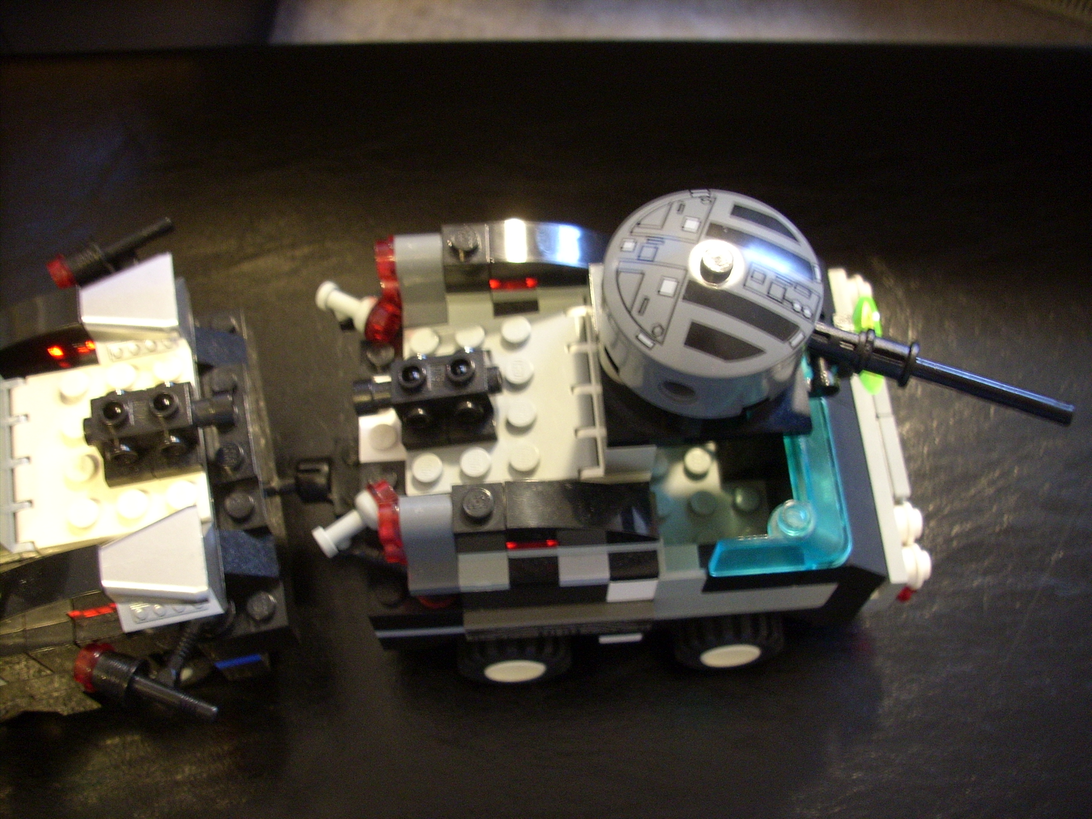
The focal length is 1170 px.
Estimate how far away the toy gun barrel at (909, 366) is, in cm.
17.0
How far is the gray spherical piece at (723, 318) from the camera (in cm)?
17.3
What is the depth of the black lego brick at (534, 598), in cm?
19.4
